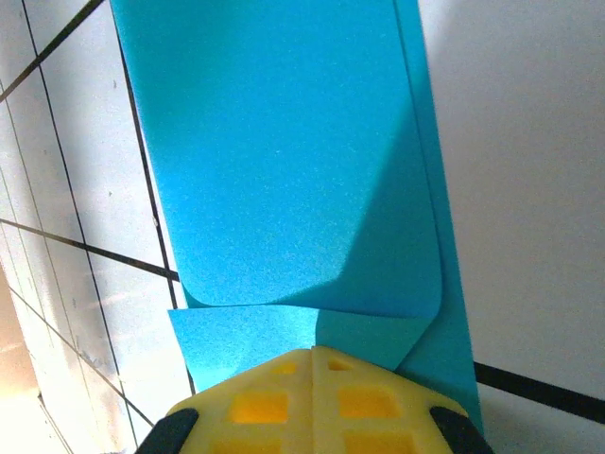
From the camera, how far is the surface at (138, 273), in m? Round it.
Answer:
The surface at (138, 273) sits about 0.17 m away.
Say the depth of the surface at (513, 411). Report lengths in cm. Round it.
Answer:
It's roughly 6 cm from the lens.
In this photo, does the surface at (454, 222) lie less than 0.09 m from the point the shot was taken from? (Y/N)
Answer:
Y
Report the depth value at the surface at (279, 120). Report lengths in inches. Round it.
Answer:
Depth: 3 in.
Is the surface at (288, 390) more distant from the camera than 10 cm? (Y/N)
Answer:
N
